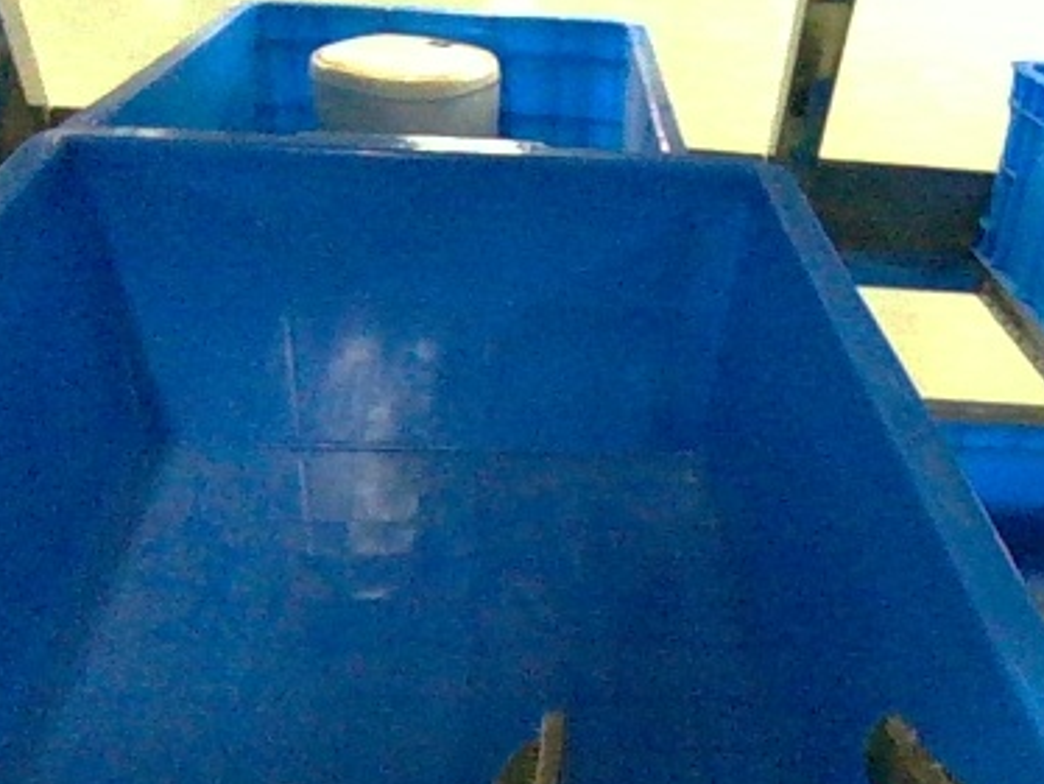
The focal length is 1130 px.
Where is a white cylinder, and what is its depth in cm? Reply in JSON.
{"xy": [381, 82], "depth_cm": 81.7}
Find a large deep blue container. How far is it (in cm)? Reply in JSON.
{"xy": [152, 570], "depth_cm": 54.1}
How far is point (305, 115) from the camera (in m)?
0.935
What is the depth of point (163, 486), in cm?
59.3
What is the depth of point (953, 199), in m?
0.995
